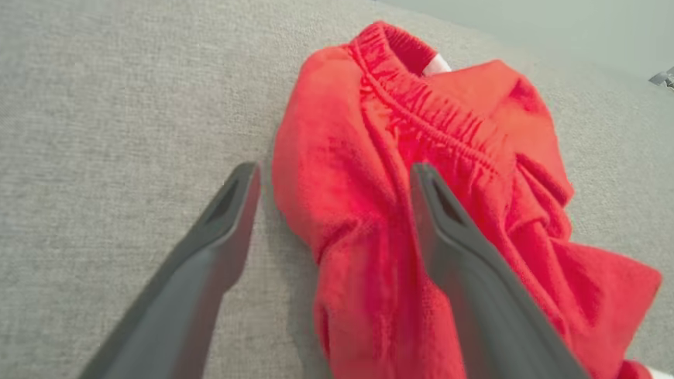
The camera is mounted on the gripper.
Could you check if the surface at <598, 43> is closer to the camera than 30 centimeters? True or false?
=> false
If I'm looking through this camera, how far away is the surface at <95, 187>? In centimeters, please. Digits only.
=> 13.7
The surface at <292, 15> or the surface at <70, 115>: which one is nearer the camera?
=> surface at <70, 115>
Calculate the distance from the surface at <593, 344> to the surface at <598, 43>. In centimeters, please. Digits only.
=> 97.6
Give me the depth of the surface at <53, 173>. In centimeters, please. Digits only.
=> 13.4
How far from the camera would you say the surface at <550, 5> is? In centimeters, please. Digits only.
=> 73.1
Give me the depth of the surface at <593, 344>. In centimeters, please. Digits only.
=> 12.9
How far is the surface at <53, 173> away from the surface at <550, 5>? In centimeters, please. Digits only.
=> 87.8
